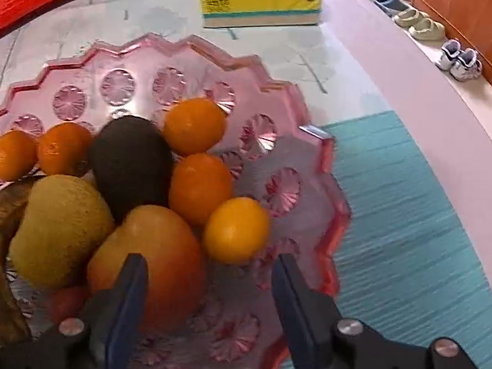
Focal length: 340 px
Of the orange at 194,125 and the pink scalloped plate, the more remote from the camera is the orange.
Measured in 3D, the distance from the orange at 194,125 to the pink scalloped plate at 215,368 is fourteen centimetres.
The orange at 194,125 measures four centimetres across.
